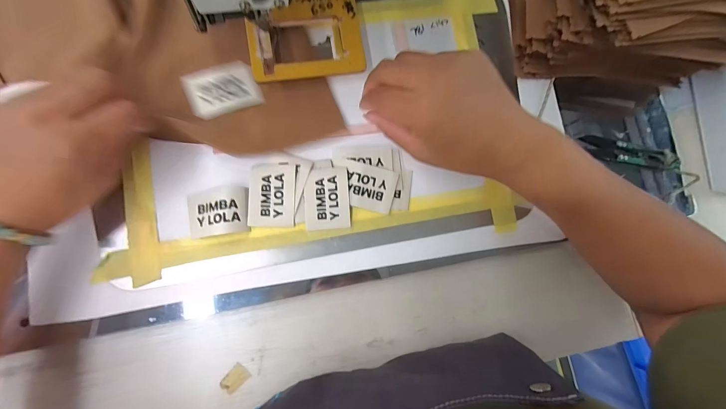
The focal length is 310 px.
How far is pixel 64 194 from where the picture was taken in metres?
0.22

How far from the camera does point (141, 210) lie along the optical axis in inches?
10.80

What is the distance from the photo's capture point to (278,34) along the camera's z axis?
0.995 feet

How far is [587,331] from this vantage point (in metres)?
0.33

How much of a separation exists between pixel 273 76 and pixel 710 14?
39.1 cm

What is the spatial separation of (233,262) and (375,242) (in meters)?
0.13

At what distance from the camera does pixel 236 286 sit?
0.28 metres

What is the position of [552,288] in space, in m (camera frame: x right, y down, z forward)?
(0.203, 0.090, 0.332)

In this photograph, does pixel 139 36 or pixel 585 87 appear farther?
pixel 585 87

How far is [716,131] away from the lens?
34.8cm

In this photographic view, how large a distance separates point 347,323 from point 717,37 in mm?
434

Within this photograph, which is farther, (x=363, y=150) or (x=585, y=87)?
(x=585, y=87)

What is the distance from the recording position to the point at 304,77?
11.59 inches

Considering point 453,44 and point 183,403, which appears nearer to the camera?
point 183,403

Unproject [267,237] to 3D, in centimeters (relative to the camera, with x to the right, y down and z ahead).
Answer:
(-8.8, 3.0, 28.3)

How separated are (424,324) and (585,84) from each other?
364 mm

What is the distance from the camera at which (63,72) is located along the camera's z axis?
0.28 m

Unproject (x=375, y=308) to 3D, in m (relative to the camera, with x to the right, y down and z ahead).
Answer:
(0.012, 0.103, 0.305)

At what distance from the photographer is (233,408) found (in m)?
0.28

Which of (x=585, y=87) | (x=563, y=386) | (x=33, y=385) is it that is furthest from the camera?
(x=585, y=87)

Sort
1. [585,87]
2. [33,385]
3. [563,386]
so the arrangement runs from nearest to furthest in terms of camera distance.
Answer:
[563,386]
[33,385]
[585,87]

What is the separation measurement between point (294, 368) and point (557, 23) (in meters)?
0.40

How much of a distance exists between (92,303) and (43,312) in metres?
0.03
